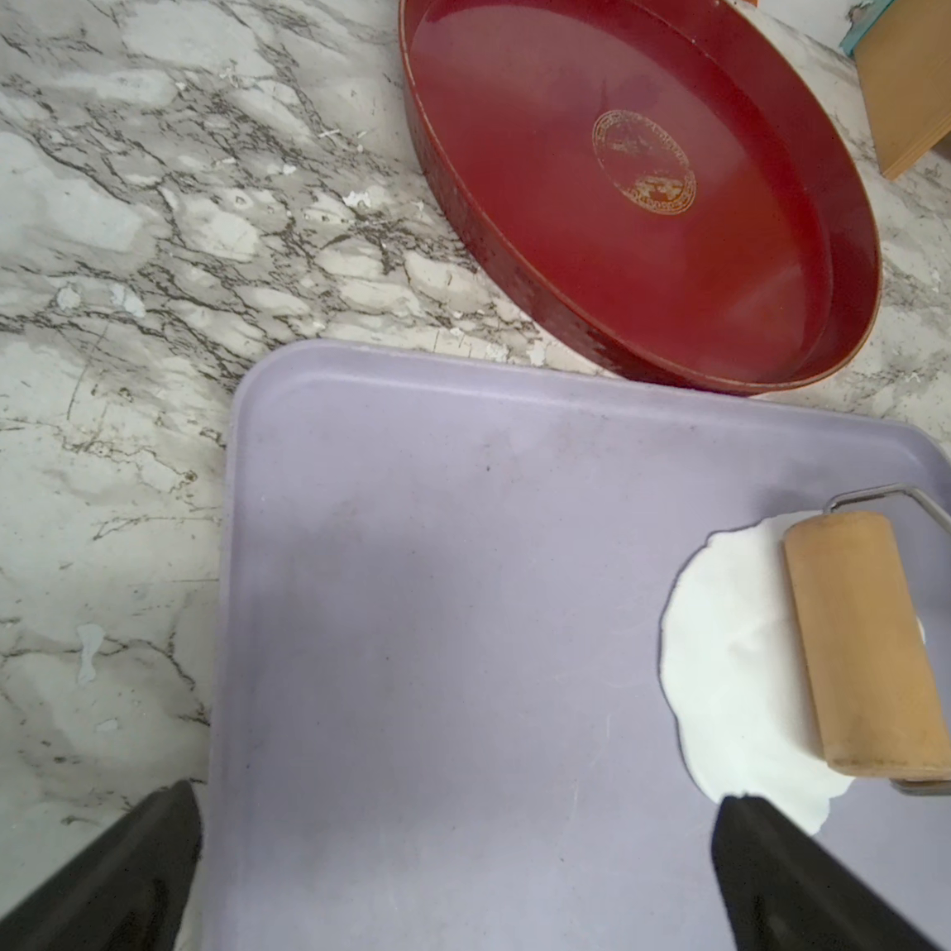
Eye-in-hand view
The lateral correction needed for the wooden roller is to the right.
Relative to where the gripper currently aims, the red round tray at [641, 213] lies 103 mm to the right and 84 mm up.
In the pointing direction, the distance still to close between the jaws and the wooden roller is 107 mm.
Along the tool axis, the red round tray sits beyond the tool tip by 278 mm.
